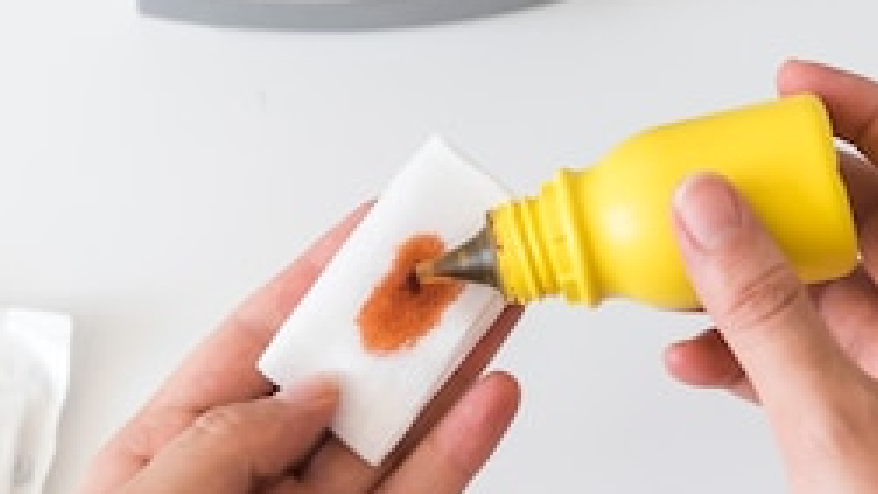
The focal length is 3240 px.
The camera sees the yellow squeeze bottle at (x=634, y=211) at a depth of 0.744 metres.
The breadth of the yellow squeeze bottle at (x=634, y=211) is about 0.043 metres.
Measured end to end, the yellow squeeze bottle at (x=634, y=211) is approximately 0.099 metres.
